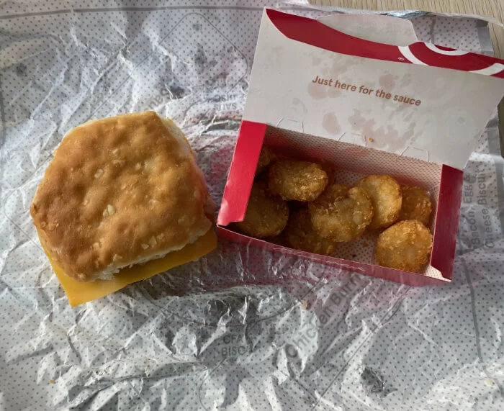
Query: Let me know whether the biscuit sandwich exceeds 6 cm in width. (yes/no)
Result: yes
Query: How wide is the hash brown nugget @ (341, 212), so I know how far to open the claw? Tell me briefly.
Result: Something like 3.0 cm.
